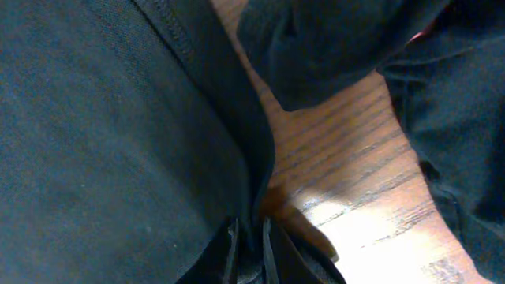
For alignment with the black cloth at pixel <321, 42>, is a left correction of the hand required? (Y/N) N
